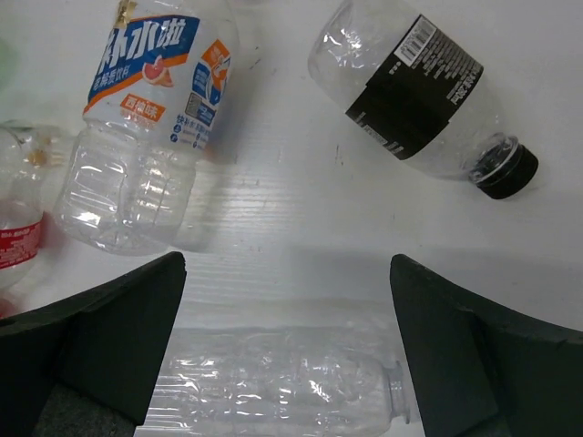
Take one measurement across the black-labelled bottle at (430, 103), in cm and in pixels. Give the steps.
Physical span: about 13.4 cm
Edge pixels: (331, 18), (525, 185)
Apparent span = sqrt((525 - 331)^2 + (185 - 18)^2) = 256 px
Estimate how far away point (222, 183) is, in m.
0.250
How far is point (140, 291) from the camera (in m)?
0.110
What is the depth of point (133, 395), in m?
0.105
